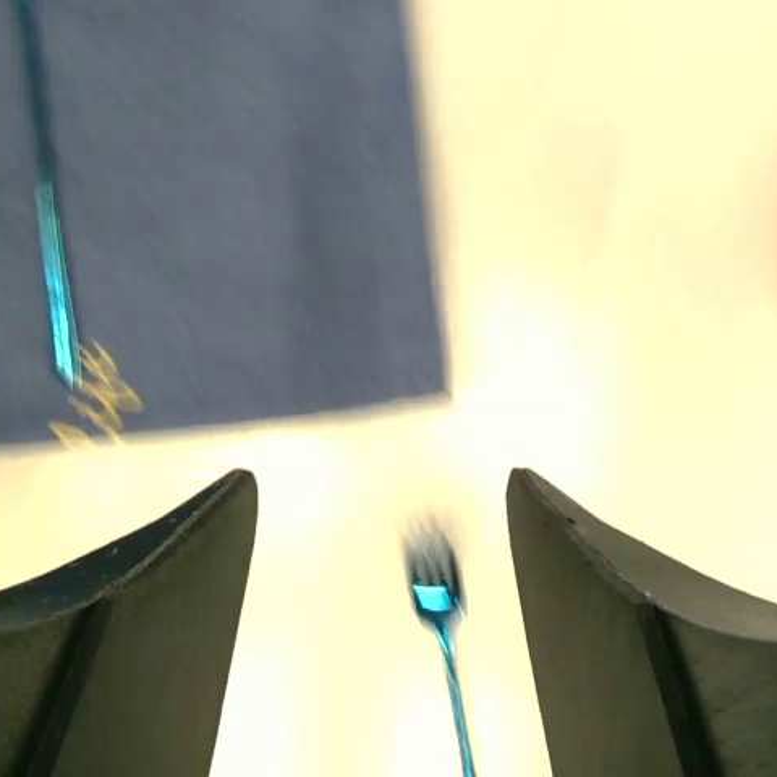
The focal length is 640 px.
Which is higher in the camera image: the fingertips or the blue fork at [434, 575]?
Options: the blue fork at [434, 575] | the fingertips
the fingertips
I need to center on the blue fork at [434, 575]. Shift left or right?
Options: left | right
right
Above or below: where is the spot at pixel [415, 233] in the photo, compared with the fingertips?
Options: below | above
above
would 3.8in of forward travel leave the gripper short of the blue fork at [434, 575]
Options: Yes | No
No
